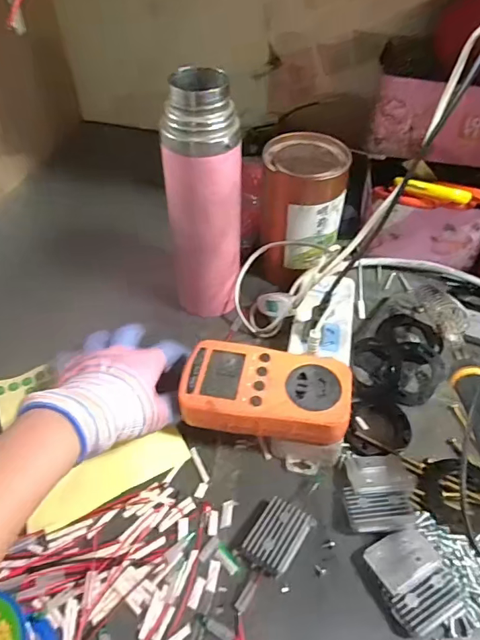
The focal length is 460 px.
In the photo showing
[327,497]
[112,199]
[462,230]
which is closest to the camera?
[327,497]

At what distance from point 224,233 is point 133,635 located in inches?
12.25

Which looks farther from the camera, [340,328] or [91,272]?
[91,272]

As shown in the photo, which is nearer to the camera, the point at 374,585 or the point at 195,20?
the point at 374,585

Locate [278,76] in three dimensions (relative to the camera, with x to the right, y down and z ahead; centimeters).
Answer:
(5.4, -33.9, 64.6)

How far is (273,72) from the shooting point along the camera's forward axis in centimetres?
64.5

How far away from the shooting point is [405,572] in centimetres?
31.1

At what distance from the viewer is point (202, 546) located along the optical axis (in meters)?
0.34

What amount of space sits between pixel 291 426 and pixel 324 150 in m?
0.28

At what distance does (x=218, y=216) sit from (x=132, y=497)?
24.1 centimetres

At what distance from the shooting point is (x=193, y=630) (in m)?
0.30

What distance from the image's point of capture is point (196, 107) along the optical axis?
1.143ft

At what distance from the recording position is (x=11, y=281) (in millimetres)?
526

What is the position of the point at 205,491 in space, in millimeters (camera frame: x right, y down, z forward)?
(-27, 135, 366)

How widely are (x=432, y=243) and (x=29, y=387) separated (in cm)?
43.7

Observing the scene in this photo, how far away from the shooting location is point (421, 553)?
0.32 meters

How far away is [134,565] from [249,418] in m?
0.13

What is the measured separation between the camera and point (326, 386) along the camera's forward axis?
1.148 ft

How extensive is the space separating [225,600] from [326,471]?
120 millimetres

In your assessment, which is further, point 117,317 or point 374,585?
point 117,317

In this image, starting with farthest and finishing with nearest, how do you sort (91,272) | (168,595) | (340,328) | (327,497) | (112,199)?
(112,199)
(91,272)
(340,328)
(327,497)
(168,595)

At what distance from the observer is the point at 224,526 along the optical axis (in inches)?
13.59

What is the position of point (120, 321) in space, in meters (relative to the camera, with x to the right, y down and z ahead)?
(-0.130, 0.001, 0.508)
